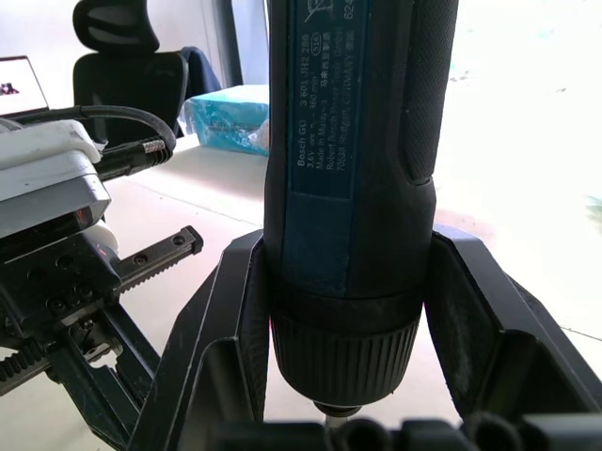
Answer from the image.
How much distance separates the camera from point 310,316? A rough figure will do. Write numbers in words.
Eight centimetres.

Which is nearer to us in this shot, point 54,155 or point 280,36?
Point 280,36.

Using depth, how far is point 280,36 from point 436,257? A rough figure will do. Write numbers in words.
Five centimetres.

